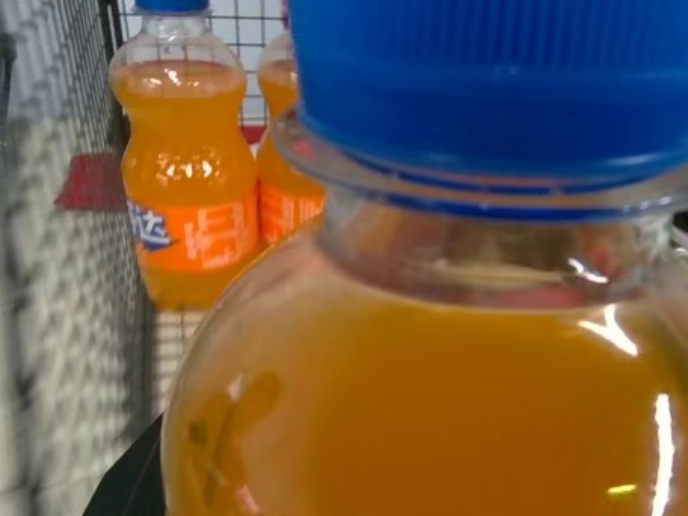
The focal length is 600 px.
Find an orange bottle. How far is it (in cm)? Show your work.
Location: (178, 80)
Endpoints: (131, 142), (238, 127)
Apparent span = √((238 - 131)² + (142 - 127)²) = 108 px
Physical span ≈ 4.8 cm
Distance = focal length × physical span / apparent span = 600 × 4.8 / 108 = 26.7 cm
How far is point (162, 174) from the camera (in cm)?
26.6
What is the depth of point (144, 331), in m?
0.298
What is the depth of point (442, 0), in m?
0.049
